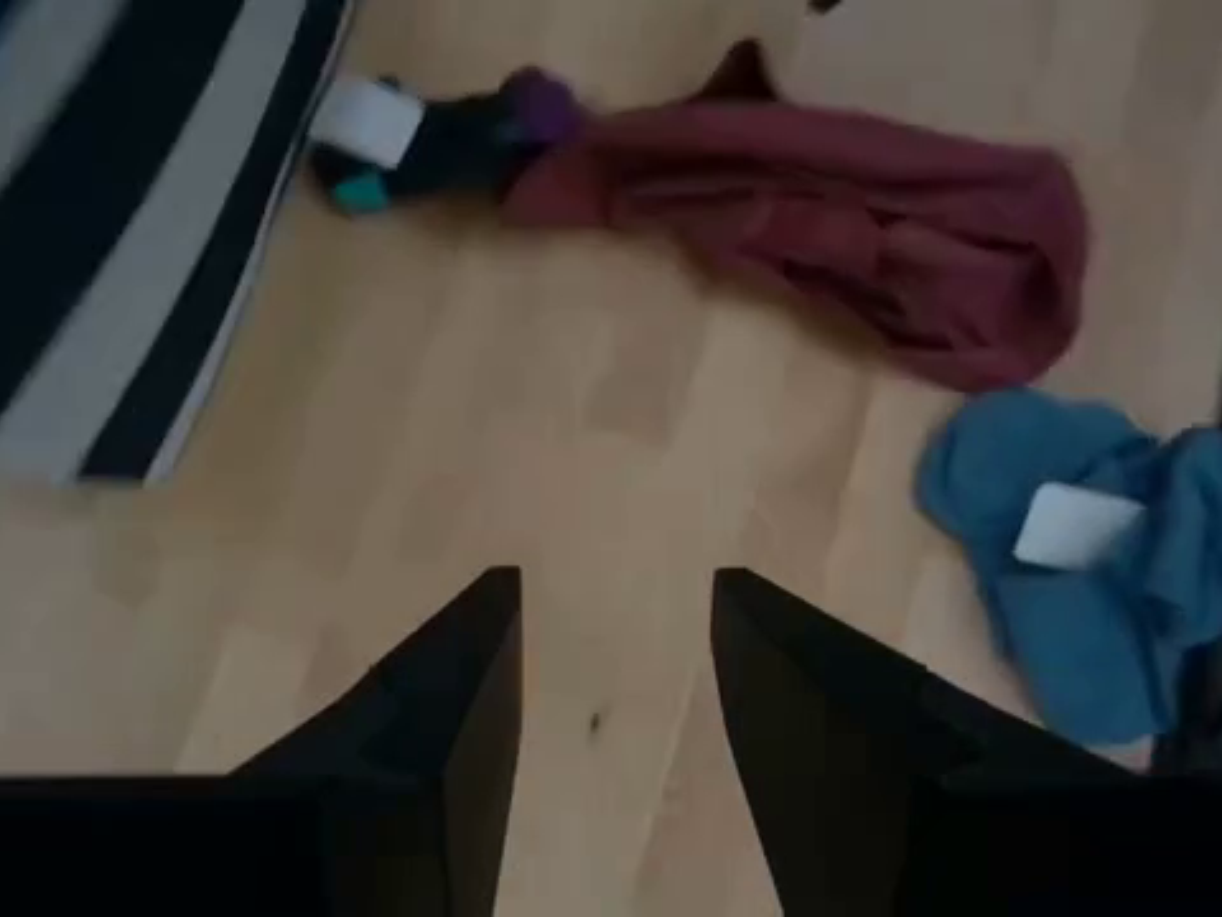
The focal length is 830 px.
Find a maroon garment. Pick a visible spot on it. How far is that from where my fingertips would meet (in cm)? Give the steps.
Where the fingertips would meet: pixel (622, 611), depth ≈ 11.0 cm
Maroon garment: pixel (899, 220), depth ≈ 37.0 cm
Ahead = object depth − fingertip depth = 37.0 − 11.0 = 26.0 cm
Right of the fingertips ≈ 15.0 cm
Down from the fingertips ≈ -13.0 cm
Distance = √(ahead² + right² + down²) = √(26.0² + 15.0² + (-13.0)²) = 32.7 cm
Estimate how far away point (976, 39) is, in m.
0.44
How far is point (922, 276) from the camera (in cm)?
37.1
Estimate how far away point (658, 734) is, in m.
0.37
